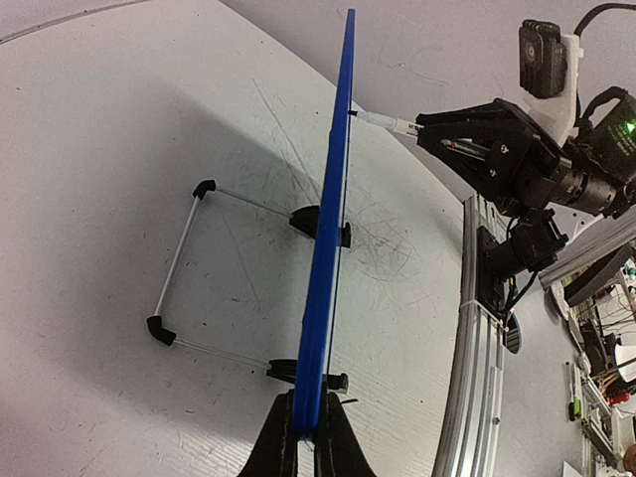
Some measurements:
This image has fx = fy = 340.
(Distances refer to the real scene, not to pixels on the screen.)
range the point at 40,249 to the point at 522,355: 0.702 m
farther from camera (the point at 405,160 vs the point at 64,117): the point at 405,160
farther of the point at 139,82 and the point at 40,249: the point at 139,82
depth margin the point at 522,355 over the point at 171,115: 0.163 m
